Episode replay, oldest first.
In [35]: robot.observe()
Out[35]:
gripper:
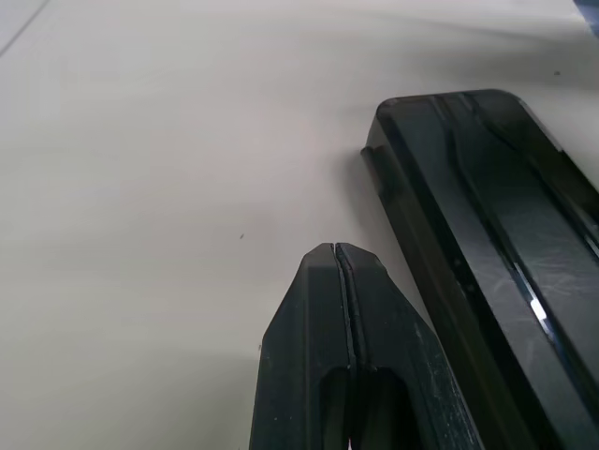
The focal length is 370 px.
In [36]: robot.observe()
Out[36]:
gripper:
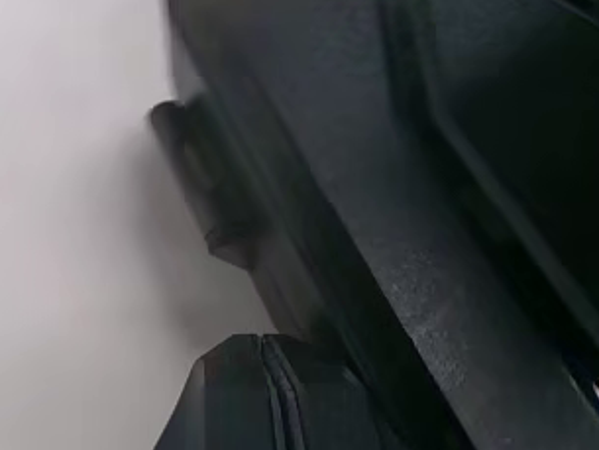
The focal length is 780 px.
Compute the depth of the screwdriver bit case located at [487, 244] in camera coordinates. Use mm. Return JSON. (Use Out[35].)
{"answer_mm": 131}
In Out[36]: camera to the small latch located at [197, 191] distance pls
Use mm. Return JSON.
{"answer_mm": 110}
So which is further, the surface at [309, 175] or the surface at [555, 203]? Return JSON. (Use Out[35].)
{"answer": "surface at [309, 175]"}
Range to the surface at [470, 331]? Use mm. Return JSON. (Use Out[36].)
{"answer_mm": 83}
